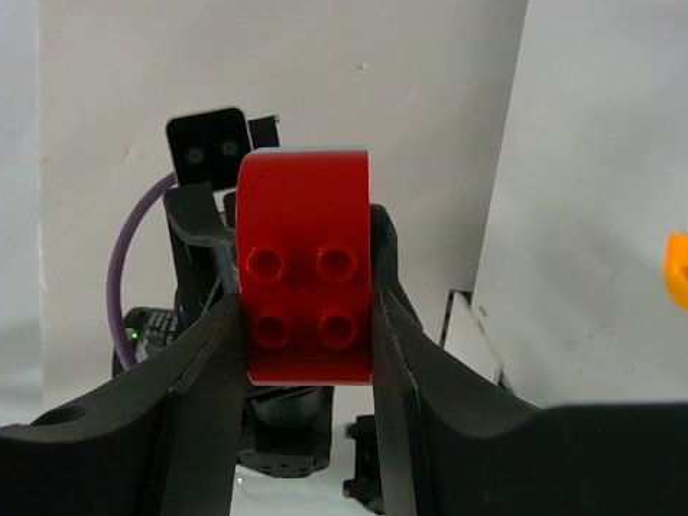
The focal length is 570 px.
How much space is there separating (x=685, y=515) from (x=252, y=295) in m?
0.114

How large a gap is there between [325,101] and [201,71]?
5.94 inches

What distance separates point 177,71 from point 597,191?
0.479 metres

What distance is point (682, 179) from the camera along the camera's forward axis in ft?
1.075

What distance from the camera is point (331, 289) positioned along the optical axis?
13.7cm

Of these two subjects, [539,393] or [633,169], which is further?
[539,393]

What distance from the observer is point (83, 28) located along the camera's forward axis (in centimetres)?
63.0

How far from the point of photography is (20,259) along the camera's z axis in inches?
30.41

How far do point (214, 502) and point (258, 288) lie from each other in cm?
5.1

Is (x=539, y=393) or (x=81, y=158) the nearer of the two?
(x=539, y=393)

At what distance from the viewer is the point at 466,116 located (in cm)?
69.9

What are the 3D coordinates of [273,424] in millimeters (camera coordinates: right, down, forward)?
(-42, 98, 342)

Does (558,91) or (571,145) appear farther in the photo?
(558,91)

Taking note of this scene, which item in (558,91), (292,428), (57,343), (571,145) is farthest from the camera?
(57,343)

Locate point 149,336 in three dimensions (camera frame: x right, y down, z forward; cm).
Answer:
(-10.7, 4.3, 31.3)

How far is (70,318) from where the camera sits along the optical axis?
2.447 feet

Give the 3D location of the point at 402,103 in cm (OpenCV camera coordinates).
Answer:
(7.1, -18.8, 68.8)

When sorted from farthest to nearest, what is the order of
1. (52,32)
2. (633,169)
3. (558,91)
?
(52,32), (558,91), (633,169)

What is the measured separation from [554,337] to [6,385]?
2.530 ft

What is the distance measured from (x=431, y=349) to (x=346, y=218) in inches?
1.76

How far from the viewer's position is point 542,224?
0.518 m

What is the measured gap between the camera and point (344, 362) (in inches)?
5.57

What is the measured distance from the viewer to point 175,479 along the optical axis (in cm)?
7.8
